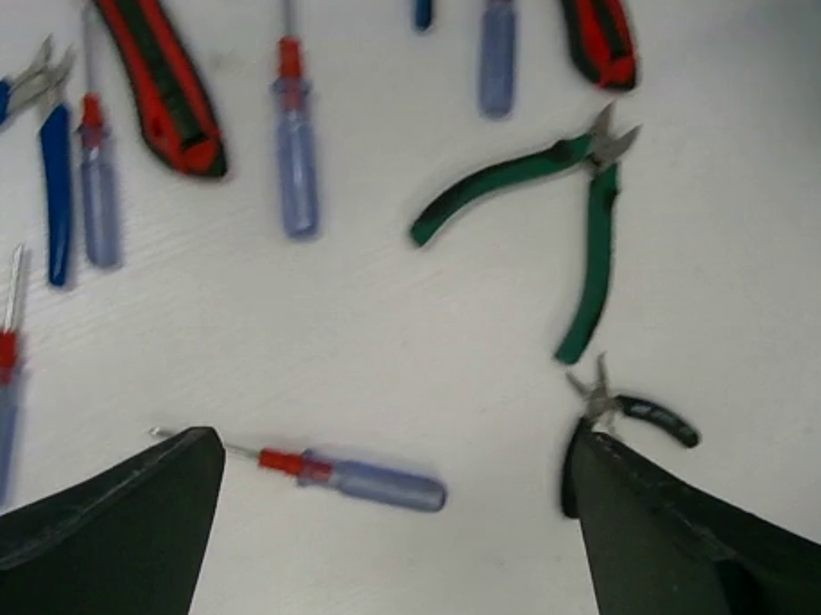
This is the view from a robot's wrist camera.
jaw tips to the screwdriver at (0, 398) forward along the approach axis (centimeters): 11.6
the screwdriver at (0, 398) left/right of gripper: left
